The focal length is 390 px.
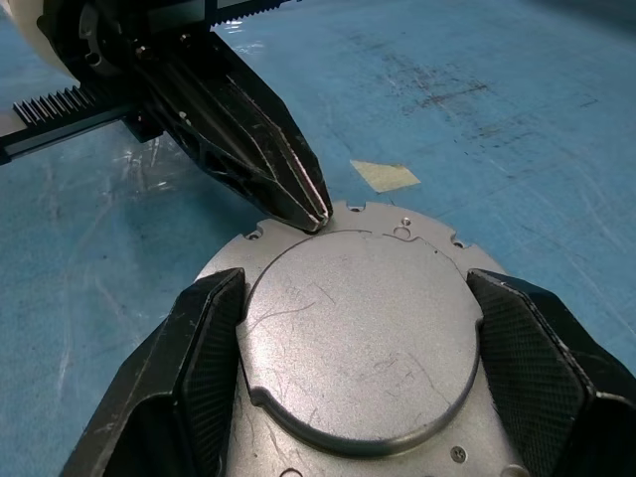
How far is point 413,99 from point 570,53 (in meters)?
0.147

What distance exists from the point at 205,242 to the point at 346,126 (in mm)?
109

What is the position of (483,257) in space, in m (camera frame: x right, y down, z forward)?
(0.048, 0.005, 0.109)

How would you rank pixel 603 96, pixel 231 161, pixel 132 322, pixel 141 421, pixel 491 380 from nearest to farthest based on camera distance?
pixel 141 421 → pixel 491 380 → pixel 231 161 → pixel 132 322 → pixel 603 96

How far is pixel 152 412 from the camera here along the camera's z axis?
5.9 centimetres

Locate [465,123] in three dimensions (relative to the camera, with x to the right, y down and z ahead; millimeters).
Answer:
(89, -68, 228)

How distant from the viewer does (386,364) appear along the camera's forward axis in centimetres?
8.2

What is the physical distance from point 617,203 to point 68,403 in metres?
0.238

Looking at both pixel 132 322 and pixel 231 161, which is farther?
pixel 132 322

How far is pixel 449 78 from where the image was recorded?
0.865ft

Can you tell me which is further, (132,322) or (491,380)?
(132,322)

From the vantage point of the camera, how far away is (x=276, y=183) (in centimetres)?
10.6

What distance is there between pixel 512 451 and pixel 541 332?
0.025 m

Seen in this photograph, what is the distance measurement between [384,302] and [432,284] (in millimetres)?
14

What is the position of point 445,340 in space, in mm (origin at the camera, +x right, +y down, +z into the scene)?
(29, 22, 86)

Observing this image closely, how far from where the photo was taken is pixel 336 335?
0.086 metres

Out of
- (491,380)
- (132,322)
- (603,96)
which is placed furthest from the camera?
(603,96)

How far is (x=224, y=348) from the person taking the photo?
0.265 feet

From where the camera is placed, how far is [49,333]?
0.451 ft

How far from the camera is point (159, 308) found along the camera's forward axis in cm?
14.4

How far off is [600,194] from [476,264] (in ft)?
0.415

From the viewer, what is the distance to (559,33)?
312 millimetres

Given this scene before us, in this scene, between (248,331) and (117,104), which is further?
(117,104)
